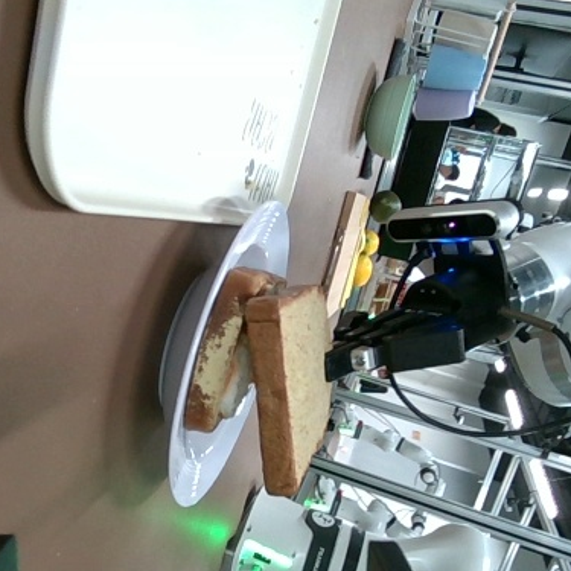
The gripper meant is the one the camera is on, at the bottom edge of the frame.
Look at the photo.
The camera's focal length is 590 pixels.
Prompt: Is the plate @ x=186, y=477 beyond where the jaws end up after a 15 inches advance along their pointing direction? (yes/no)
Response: No.

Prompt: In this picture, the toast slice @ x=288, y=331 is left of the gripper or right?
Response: Right.

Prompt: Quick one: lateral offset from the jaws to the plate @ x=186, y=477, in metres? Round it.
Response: Left by 0.02 metres.

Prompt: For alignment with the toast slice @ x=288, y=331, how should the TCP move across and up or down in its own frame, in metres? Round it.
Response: Right by 0.04 metres; up by 0.06 metres.

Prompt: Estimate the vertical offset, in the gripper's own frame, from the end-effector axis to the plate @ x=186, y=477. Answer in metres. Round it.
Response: Down by 0.04 metres.

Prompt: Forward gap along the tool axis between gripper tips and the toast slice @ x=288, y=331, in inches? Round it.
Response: About 7 inches.

